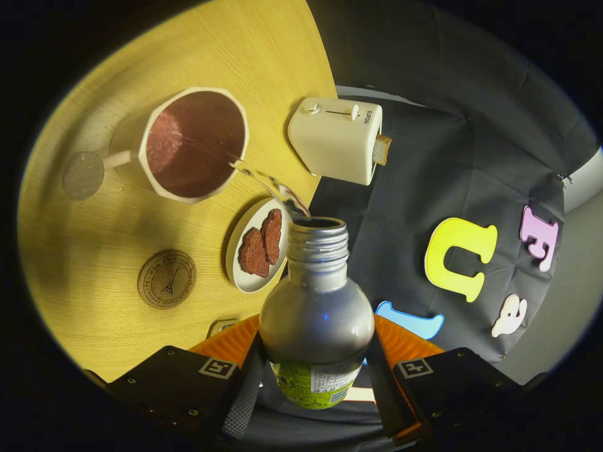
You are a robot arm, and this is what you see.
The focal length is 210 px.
Depth estimate for the white angular cup at [195, 144], please. I need it in centimetres. Return JSON. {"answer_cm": 16.6}
Depth estimate for point [240, 88], please. I need it in centimetres. Return JSON. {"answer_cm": 23.7}
Depth estimate for the small white plate at [239, 263], please. I need it in centimetres. Return JSON. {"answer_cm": 37.3}
Depth estimate for the round brown wooden coaster at [166, 279], please. I need it in centimetres. Return JSON. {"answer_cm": 23.2}
Depth estimate for the white toaster at [338, 139], please. I need it in centimetres. Return JSON. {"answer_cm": 35.2}
